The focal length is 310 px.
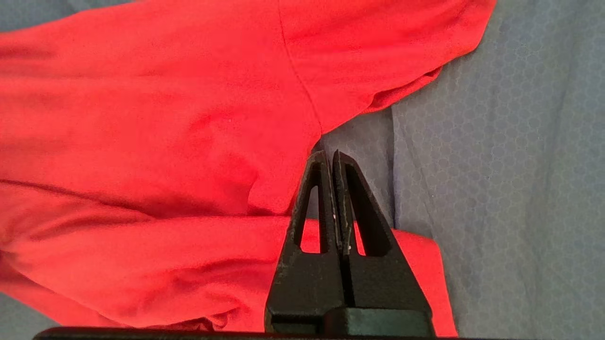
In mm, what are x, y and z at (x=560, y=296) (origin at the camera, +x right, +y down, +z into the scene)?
(179, 87, 212)

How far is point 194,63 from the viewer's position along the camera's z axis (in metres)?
0.216

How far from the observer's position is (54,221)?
8.12 inches

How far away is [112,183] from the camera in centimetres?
21.4

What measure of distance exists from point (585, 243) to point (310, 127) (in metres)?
0.209

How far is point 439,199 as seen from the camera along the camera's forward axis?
216 mm

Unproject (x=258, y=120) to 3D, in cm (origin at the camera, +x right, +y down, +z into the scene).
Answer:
(-3.3, -3.6, 21.5)

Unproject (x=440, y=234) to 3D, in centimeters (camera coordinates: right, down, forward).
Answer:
(9.6, 4.5, 21.5)

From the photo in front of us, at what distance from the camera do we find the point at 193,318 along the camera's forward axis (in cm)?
19.1

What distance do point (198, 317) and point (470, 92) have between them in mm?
237

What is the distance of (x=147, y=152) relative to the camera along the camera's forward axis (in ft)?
0.690

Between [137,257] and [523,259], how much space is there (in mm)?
263

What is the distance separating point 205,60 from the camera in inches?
8.50

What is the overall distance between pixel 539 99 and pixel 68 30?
1.124 ft

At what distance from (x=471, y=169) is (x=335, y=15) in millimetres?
142

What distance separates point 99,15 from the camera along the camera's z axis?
222 mm

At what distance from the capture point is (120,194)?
0.706ft

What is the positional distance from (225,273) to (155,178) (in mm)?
82
